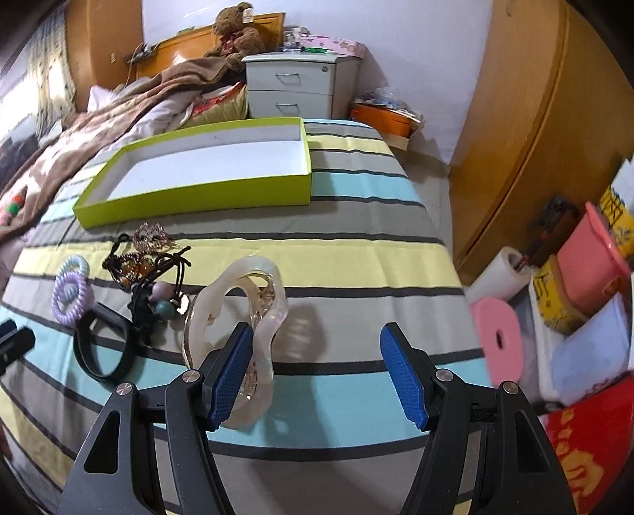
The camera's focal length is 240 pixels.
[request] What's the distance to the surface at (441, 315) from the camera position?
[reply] The camera is 16 cm from the surface at (441, 315).
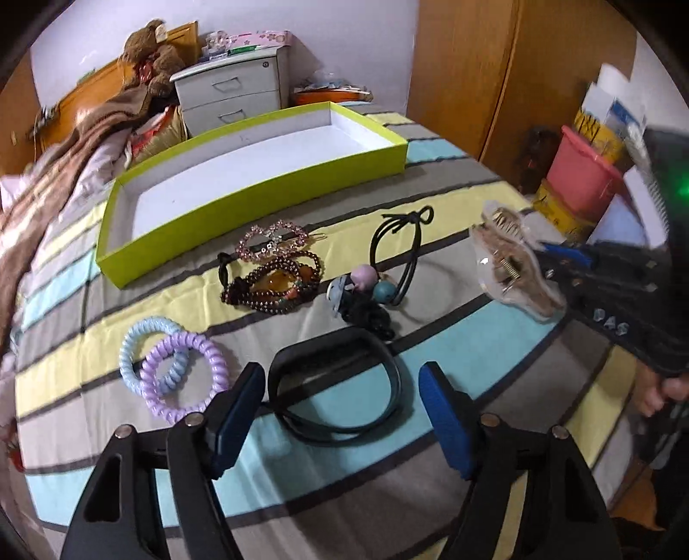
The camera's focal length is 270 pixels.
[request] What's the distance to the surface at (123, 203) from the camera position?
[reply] The camera is 20 cm from the surface at (123, 203).
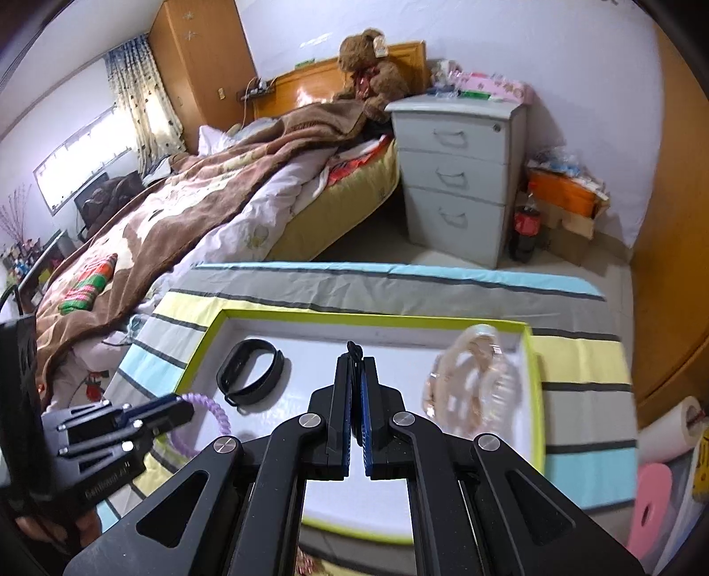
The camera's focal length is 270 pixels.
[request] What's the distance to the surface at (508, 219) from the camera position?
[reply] The camera is 82 cm from the surface at (508, 219).
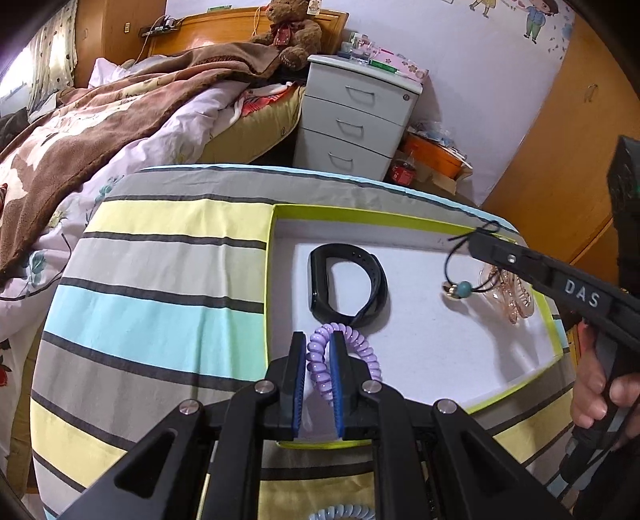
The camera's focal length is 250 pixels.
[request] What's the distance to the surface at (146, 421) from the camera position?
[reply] The camera is 10 cm from the surface at (146, 421).
